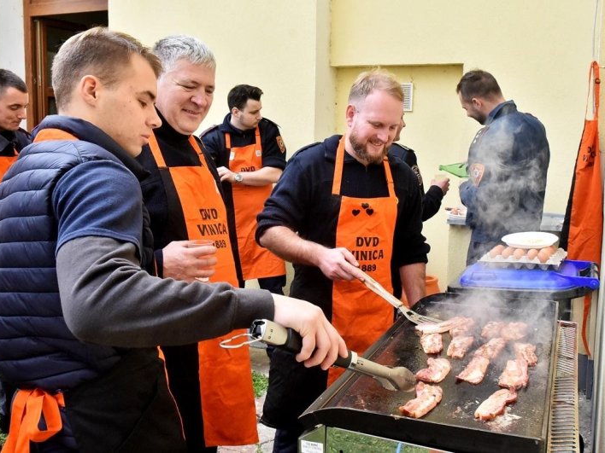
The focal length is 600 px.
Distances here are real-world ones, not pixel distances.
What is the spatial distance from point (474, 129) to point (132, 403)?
4659 millimetres

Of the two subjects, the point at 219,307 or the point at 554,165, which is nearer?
the point at 219,307

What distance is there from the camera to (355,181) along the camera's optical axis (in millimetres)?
3196

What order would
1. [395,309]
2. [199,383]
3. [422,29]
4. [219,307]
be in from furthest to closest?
1. [422,29]
2. [395,309]
3. [199,383]
4. [219,307]

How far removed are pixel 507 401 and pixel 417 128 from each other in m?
4.30

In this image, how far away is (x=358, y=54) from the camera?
6036mm

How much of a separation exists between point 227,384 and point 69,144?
1570mm

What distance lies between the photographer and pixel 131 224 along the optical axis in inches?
57.3

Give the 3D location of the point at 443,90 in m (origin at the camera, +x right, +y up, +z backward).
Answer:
(1.38, 1.32, -5.81)

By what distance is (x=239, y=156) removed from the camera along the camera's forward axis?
5877 millimetres

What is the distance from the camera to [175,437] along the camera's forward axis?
6.44 ft

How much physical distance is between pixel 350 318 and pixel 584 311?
225 centimetres

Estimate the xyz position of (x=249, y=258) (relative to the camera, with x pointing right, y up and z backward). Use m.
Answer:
(-0.51, -0.32, -5.89)

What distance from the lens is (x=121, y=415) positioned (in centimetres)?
174

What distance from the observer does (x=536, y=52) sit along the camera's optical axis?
5174 mm

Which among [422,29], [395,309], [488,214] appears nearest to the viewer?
[395,309]

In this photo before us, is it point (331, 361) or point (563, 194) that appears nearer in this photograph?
point (331, 361)

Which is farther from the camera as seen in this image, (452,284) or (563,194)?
(563,194)

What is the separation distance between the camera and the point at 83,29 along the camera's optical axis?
8905mm

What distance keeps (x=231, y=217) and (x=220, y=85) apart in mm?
3557

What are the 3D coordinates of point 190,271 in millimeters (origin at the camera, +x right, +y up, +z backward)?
(-435, -176, -2334)

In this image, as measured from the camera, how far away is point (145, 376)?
5.94 ft

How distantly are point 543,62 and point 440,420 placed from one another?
14.0ft
